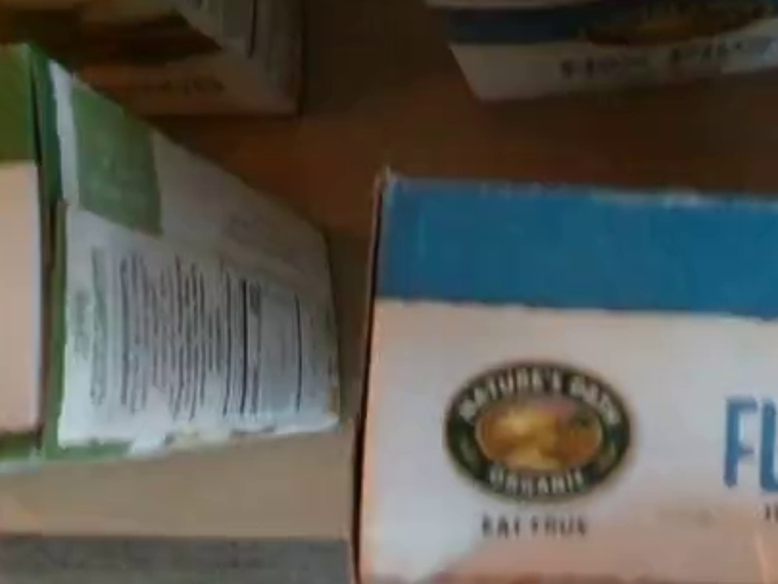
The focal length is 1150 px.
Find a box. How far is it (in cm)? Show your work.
Pixel: (121, 304)
Opposite edges: (111, 102), (130, 453)
Apparent span = √((130 − 111)² + (453 − 102)²) = 352 px
True span ≈ 6.3 cm
Distance from the camera = focal length × true span / apparent span = 1150 × 6.3 / 352 = 20.6 cm
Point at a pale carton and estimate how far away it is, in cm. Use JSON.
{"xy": [642, 396], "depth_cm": 18.0}
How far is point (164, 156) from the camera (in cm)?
23.5
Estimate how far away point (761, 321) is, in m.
0.180
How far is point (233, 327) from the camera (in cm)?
26.7
